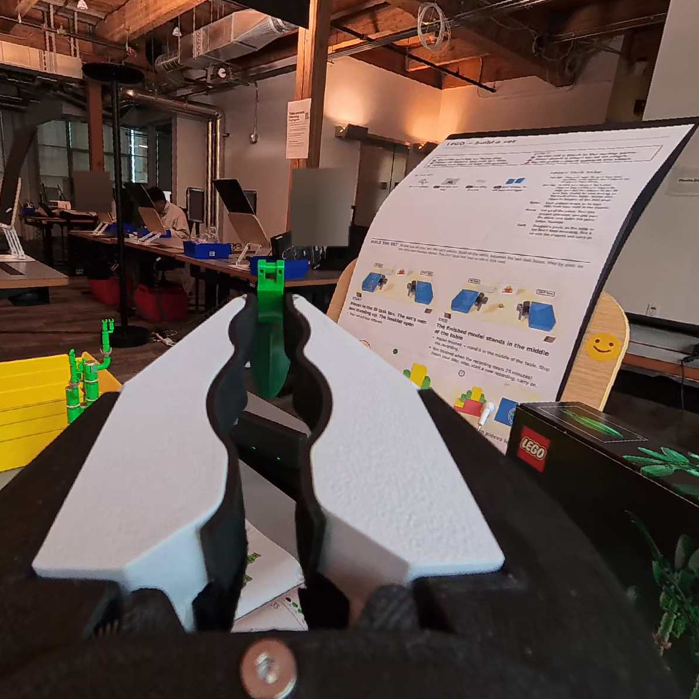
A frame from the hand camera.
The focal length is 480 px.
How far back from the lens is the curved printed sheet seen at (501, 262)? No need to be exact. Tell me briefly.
Depth: 20 inches.
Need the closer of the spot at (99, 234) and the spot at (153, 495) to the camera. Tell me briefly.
It's the spot at (153, 495).
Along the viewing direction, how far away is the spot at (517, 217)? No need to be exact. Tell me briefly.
Around 21 inches.
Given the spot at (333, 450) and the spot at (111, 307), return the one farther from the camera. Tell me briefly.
The spot at (111, 307) is the more distant one.
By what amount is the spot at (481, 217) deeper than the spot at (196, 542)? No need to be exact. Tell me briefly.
It's 19 inches farther away.
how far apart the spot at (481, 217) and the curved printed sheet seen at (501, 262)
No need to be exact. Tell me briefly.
I'd say 3 inches.
